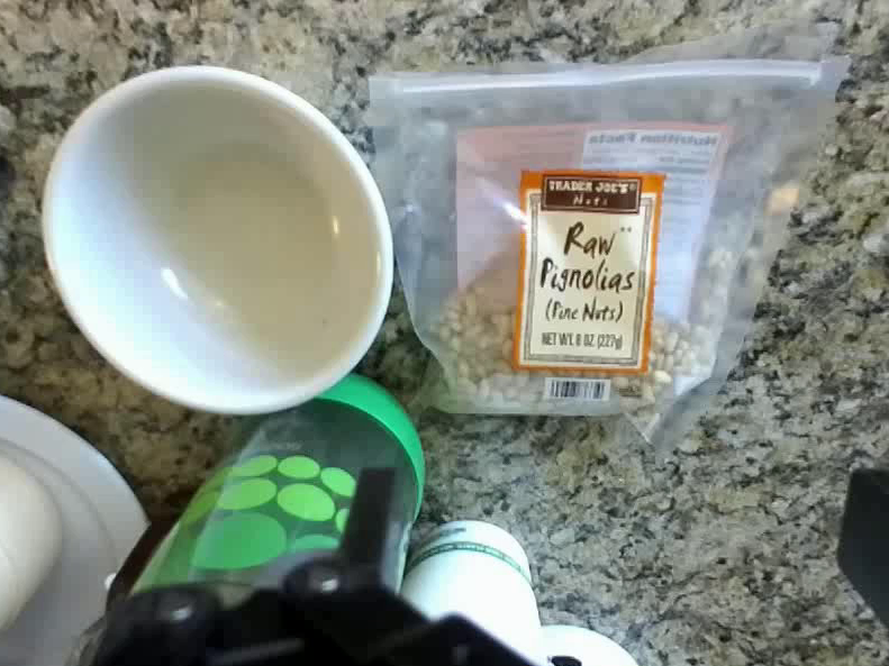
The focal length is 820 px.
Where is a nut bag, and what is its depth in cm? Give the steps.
Location: (587, 270)
Endpoints: (604, 65), (646, 439)
Size in the image = √((646 − 604)² + (439 − 65)²) = 376 px
True size ≈ 16.1 cm
Distance from the camera = focal length × true size ÷ size in the image = 820 × 16.1 ÷ 376 = 35.1 cm
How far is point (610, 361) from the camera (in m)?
0.349
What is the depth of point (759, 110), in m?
0.324
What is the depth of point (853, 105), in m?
0.336
